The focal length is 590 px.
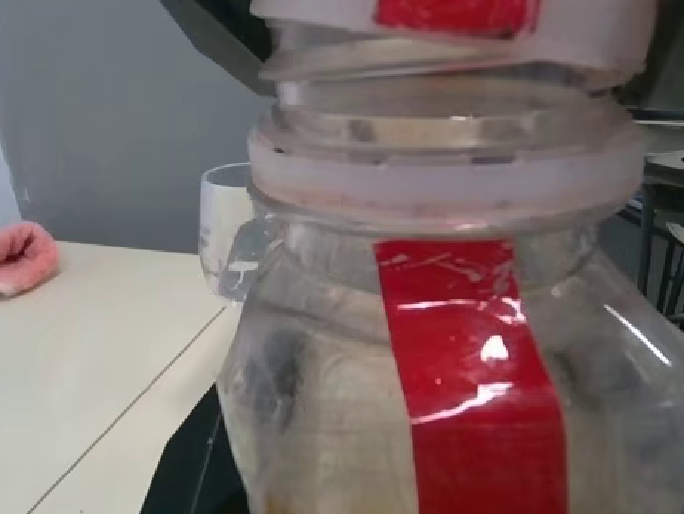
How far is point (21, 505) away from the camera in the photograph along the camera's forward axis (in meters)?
0.327

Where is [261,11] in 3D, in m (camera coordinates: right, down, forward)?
(-0.008, -0.026, 0.062)

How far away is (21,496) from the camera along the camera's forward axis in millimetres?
333

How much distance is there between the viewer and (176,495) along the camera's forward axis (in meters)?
0.061

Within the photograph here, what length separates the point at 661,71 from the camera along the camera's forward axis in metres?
0.065

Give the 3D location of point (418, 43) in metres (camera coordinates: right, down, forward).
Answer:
(0.007, -0.021, 0.056)

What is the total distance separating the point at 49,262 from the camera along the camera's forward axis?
0.609m

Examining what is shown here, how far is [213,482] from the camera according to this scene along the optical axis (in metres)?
0.062

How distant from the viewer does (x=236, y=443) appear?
0.205 ft

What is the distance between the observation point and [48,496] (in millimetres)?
332

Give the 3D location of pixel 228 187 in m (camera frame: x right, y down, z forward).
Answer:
(-0.064, -0.039, 0.336)

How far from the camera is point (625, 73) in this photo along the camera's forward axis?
0.200ft
